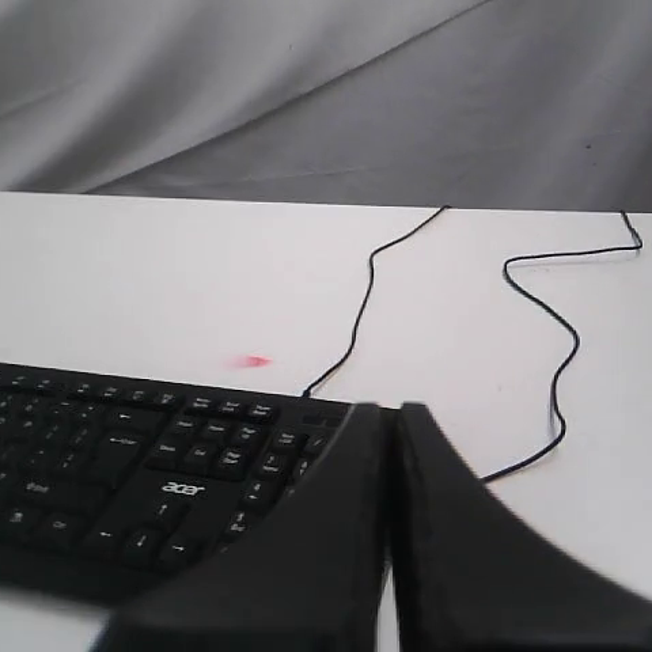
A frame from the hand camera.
Tell me the sideways offset of the keyboard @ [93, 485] relative to the end effector.

Centering the tool tip on the keyboard calls for a sideways translation of 5.7 inches left.

What is the depth value of the keyboard?

From the lens, the keyboard is about 13.4 inches away.

